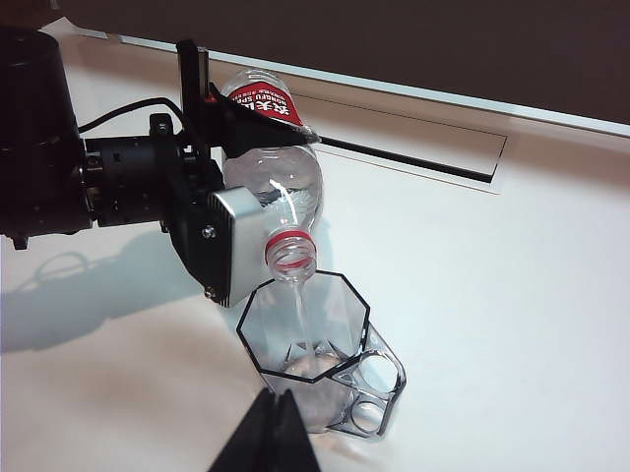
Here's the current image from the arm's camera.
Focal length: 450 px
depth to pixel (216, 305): 41 cm
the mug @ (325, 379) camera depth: 25 cm
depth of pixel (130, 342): 39 cm
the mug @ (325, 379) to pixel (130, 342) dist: 22 cm
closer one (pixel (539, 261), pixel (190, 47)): pixel (190, 47)
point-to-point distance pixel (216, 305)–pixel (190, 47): 23 cm
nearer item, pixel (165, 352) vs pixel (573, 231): pixel (165, 352)
